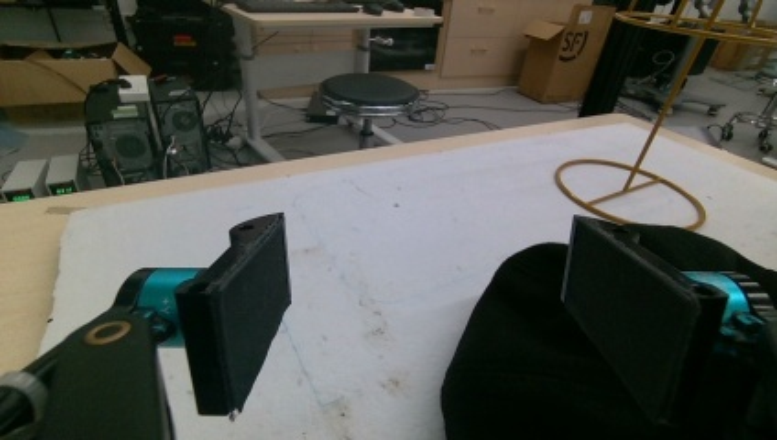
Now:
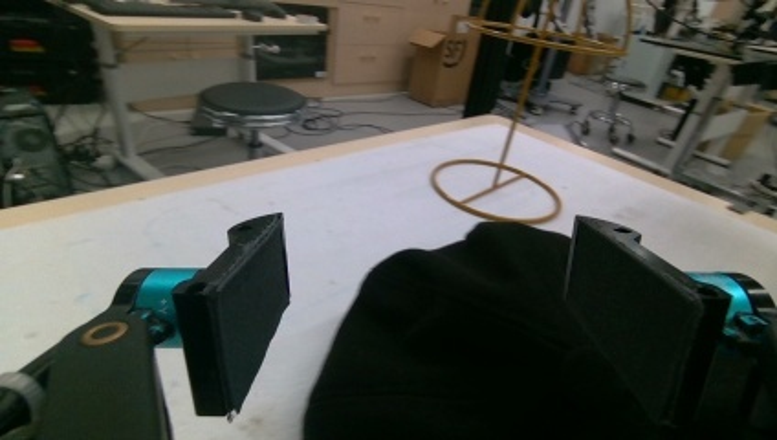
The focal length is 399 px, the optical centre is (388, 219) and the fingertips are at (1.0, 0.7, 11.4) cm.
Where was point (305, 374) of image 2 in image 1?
[437, 348]
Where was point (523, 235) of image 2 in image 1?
[685, 240]
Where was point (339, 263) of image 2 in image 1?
[465, 250]
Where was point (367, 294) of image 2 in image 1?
[502, 280]
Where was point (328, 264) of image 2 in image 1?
[455, 251]
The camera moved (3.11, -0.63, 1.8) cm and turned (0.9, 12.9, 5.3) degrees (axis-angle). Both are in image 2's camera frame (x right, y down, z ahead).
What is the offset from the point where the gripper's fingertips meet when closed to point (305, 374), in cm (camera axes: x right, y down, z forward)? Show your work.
Same point in image 1: (437, 348)
Lens distortion: small
Corrected for the turn = (437, 348) rotated by (-0.9, -12.9, -5.3) degrees = (359, 353)
Shift in x = 359 - 305 = 54 px
Pixels from centre = 359 - 388 = -29 px
Depth = (focal length * move right - pixels from centre * move ahead) / shift = (399 * 3.11 - (-29) * 1.8) / 54 = (1240.89 - (-52.2)) / 54 = 1293.09 / 54 = 23.9 cm
Right of the camera = (x - centre x) * depth / focal length = (305 - 388) * 23.9 / 399 = -5.0 cm
Down from the camera = (y - centre y) * depth / focal length = (374 - 219) * 23.9 / 399 = 9.3 cm
From the fingertips = (right, down, depth) - fingertips = (-5.0, 9.3, 23.9) - (1.0, 0.7, 11.4) = (-6.0, 8.6, 12.5) cm
Is that point where the fingertips would close? no
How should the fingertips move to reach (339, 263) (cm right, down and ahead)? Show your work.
Same point in image 1: (465, 250)
Lens distortion: small
Corrected for the turn = (465, 250) rotated by (-0.9, -12.9, -5.3) degrees = (377, 253)
Shift in x = 377 - 339 = 38 px
Pixels from centre = 377 - 388 = -11 px
Depth = (focal length * move right - pixels from centre * move ahead) / shift = (399 * 3.11 - (-11) * 1.8) / 38 = (1240.89 - (-19.8)) / 38 = 1260.69 / 38 = 33.2 cm
Right of the camera = (x - centre x) * depth / focal length = (339 - 388) * 33.2 / 399 = -4.1 cm
Down from the camera = (y - centre y) * depth / focal length = (263 - 219) * 33.2 / 399 = 3.7 cm
From the fingertips = (right, down, depth) - fingertips = (-4.1, 3.7, 33.2) - (1.0, 0.7, 11.4) = (-5.1, 3.0, 21.8) cm
Is that point where the fingertips would close? no
